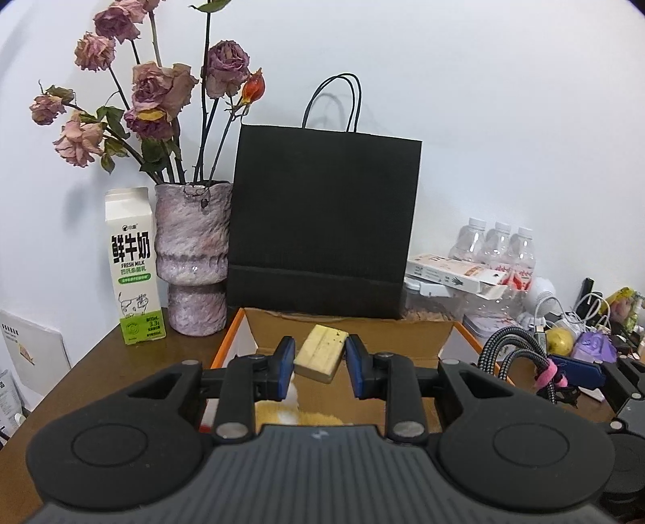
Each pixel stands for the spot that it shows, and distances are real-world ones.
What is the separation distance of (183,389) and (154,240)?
39.6cm

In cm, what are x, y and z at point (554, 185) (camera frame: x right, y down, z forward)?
(50.6, -18.1, 48.8)

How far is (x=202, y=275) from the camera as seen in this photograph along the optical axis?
0.412 meters

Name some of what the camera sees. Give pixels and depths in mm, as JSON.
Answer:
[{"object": "open cardboard box", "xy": [351, 323], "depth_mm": 427}, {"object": "yellow block", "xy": [321, 357], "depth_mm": 143}, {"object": "bench", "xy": [101, 363], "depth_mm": 336}]

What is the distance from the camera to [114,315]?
0.567 metres

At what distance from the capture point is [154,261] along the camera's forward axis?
393 millimetres

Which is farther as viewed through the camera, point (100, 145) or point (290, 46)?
point (290, 46)

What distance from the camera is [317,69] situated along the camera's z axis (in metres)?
0.438

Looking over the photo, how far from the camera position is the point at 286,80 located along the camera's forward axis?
0.443 meters

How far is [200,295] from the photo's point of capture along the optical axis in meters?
0.440

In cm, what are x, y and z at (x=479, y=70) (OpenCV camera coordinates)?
(30.5, -38.2, 42.7)

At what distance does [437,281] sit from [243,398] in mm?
406

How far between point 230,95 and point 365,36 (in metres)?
0.302

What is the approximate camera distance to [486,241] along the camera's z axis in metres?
0.519

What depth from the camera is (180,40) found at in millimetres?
405

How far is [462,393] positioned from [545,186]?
2.098 feet

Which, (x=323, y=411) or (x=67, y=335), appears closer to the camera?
(x=323, y=411)
